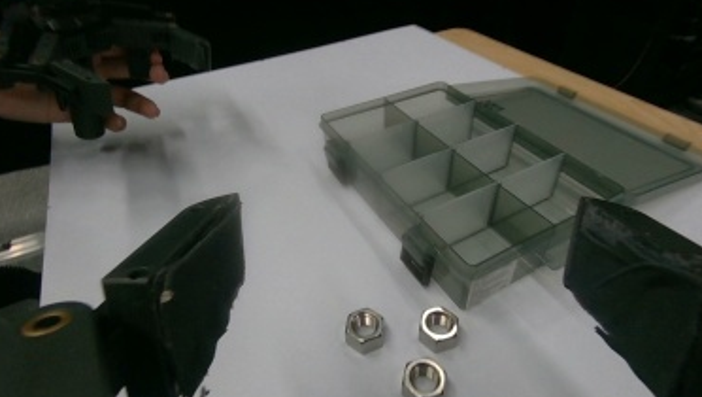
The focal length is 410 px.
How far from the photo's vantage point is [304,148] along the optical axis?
1.270 feet

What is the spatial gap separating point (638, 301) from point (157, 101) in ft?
1.67

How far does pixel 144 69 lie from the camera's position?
34.9 cm

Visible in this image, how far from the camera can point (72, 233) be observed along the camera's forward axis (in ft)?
1.04

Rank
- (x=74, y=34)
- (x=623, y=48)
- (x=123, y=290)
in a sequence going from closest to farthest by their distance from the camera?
(x=123, y=290)
(x=74, y=34)
(x=623, y=48)

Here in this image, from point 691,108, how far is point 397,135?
1.95 m

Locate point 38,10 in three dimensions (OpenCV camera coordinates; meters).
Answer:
(-0.219, -0.132, 0.293)

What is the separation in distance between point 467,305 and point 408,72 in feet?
1.14

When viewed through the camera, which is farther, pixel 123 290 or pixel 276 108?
pixel 276 108

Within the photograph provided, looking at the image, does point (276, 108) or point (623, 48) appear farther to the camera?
point (623, 48)

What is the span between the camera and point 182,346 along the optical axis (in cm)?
7.0

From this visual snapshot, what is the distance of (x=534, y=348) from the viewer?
0.22 metres

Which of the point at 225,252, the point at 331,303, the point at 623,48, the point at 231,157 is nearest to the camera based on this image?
the point at 225,252

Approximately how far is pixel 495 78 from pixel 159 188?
0.38 m

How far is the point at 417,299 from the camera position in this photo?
0.825 feet

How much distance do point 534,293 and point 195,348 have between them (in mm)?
227

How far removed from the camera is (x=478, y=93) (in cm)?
42.9

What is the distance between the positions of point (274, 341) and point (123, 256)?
13.7 centimetres

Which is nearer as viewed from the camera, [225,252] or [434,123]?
[225,252]

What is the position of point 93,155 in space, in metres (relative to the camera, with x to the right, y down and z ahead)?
(-0.246, -0.041, 0.397)

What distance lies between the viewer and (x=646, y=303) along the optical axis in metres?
0.07

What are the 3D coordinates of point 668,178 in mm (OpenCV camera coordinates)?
(246, -15, 308)

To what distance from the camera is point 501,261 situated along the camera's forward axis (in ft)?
0.73
